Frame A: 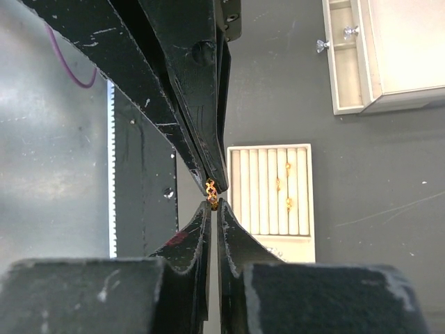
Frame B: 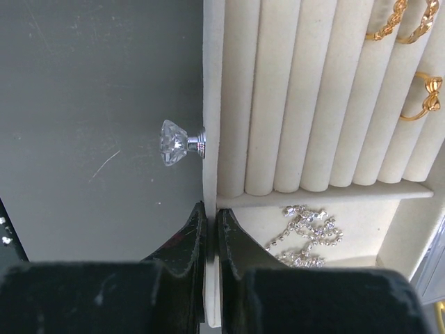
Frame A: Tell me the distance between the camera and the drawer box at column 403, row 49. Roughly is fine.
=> 397 mm.
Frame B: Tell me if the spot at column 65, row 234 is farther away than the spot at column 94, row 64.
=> Yes.
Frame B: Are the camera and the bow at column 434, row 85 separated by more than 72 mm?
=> Yes.
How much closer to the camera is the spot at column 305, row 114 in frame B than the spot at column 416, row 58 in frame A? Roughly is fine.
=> 234 mm.
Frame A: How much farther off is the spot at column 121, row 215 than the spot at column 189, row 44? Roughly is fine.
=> 403 mm.
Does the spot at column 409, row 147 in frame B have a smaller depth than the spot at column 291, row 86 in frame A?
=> Yes.
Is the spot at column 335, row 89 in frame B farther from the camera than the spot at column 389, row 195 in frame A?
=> No.
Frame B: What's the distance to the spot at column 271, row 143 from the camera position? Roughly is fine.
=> 164 mm.
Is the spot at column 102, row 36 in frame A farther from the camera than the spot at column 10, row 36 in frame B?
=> No.
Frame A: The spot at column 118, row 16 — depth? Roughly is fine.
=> 76 mm.
